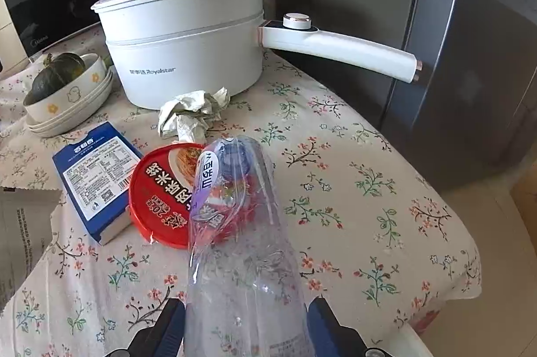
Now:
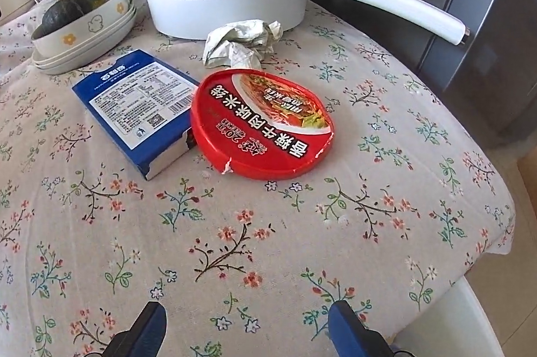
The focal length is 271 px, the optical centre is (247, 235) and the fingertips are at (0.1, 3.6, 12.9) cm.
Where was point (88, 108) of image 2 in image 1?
[62, 179]
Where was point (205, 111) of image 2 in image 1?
[138, 189]
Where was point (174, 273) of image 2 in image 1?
[113, 323]
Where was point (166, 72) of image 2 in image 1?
[122, 148]
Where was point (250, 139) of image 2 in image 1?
[173, 214]
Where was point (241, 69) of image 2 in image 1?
[179, 144]
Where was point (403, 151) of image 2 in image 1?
[334, 210]
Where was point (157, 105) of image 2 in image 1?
[110, 181]
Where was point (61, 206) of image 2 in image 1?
[41, 260]
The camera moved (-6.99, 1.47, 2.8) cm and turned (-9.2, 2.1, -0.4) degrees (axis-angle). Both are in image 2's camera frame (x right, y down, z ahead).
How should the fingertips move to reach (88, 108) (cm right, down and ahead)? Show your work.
Same point in image 1: (62, 179)
Lens distortion: too large to triangulate
Depth by eye ≈ 19.8 cm
Right of the camera ≈ -14.6 cm
Down from the camera ≈ -11.7 cm
From the fingertips = (right, down, depth) - fingertips = (-14.6, -11.7, 19.8) - (0.1, 3.6, 12.9) = (-14.7, -15.3, 6.9) cm
Between the fingers? no
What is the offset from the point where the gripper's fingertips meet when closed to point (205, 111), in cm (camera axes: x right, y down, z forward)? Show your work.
Same point in image 1: (138, 189)
Lens distortion: large, but it mostly cancels out here
Without the rotation = (138, 189) rotated by (9.2, -2.1, 0.4) degrees = (122, 141)
Disparity in x = 122 - 205 = -83 px
Pixels from centre = 122 - 247 = -125 px
Depth = (focal length * move right - pixels from centre * move ahead) / disparity = (271 * (-6.99) - (-125) * 2.8) / (-83) = (-1894.29 - (-350)) / (-83) = -1544.29 / (-83) = 18.6 cm
Right of the camera ≈ -3.2 cm
Down from the camera ≈ -9.3 cm
From the fingertips = (right, down, depth) - fingertips = (-3.2, -9.3, 18.6) - (0.1, 3.6, 12.9) = (-3.3, -12.9, 5.7) cm
Between the fingers? no
